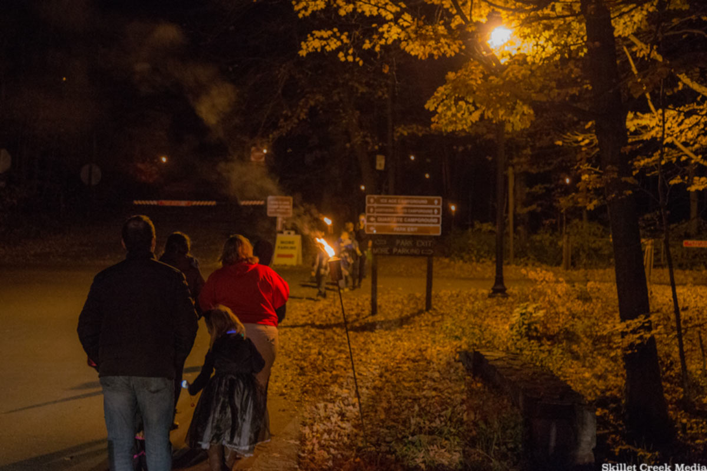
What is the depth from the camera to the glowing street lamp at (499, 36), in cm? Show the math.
Edge pixels: (503, 26), (493, 48)
Real span parallel to the image plane ~ 32.7 cm
Apparent span = sqrt((503 - 493)**2 + (48 - 26)**2) = 24 px
Focal length ~ 650 px
Depth = focal length * real span / apparent span = 650 * 32.7 / 24 = 885.6 cm
